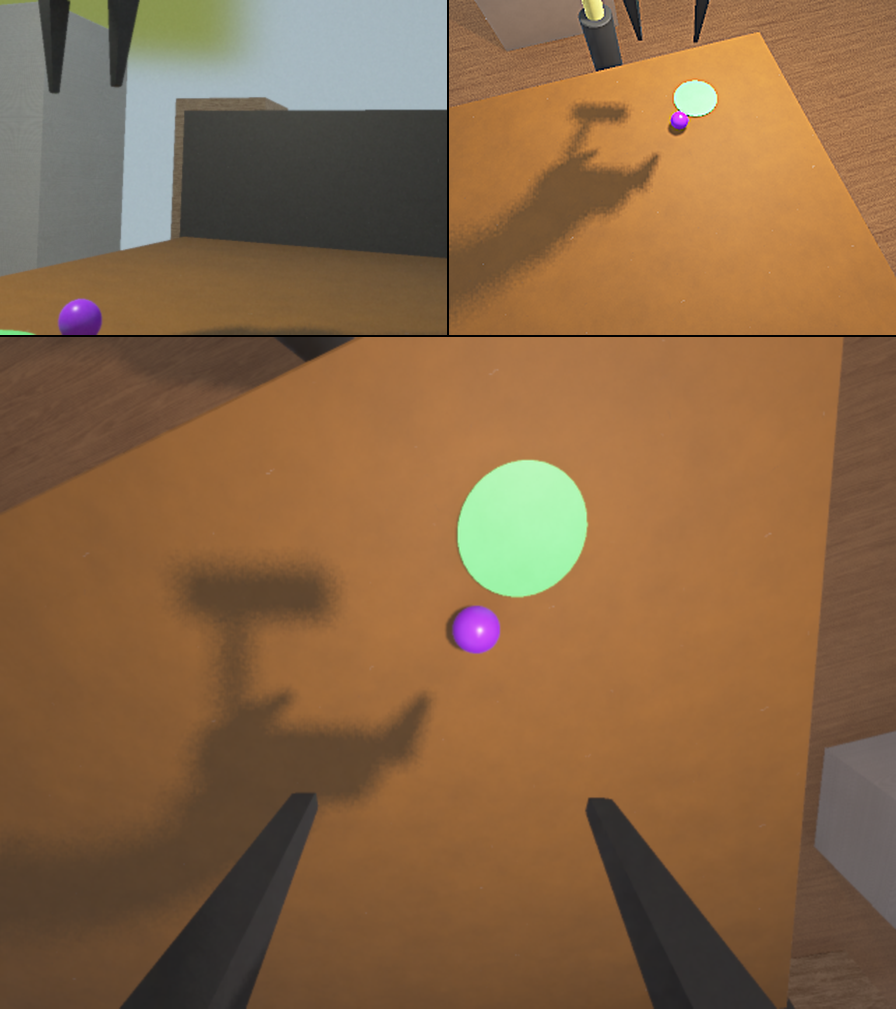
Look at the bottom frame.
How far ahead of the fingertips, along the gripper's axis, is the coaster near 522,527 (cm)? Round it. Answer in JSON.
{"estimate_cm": 23}

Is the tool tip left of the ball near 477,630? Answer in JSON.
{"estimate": true}

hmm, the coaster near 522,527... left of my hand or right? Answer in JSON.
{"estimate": "right"}

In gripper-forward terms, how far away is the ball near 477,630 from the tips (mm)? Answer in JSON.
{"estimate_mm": 194}

